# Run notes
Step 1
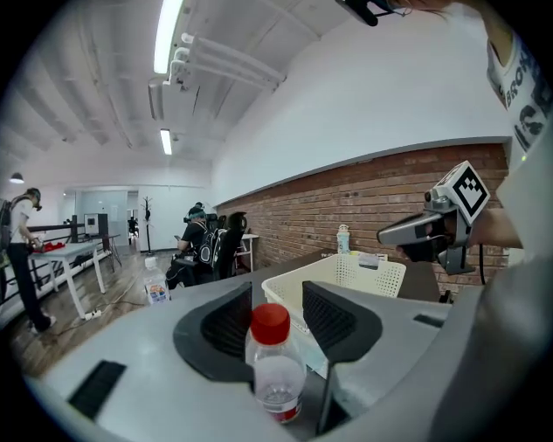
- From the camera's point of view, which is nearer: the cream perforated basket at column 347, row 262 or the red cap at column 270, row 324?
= red cap
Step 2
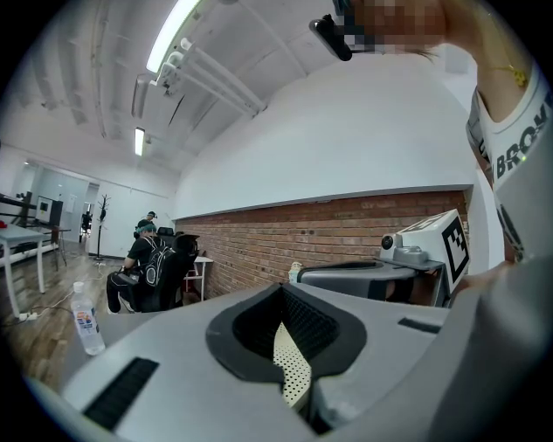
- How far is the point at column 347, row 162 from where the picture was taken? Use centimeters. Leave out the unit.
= 76.4
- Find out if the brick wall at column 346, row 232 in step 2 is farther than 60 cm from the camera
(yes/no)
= yes
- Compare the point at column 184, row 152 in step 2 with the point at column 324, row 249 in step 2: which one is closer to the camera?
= point at column 324, row 249 in step 2
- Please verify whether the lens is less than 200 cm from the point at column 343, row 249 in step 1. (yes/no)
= yes
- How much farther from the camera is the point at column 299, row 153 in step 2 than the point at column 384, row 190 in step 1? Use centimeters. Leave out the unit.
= 28.6
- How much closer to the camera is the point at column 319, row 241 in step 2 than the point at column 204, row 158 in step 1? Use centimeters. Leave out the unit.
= 331.2
